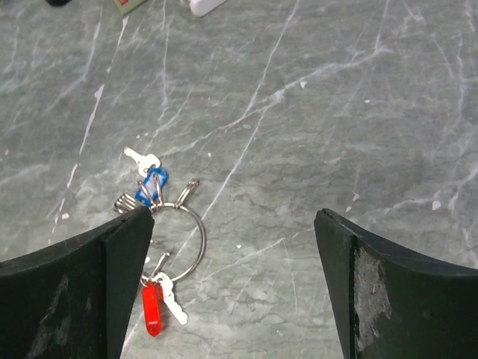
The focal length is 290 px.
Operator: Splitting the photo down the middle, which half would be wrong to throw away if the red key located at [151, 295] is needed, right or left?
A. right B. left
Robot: B
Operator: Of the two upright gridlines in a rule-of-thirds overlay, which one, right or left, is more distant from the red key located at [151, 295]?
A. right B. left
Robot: A
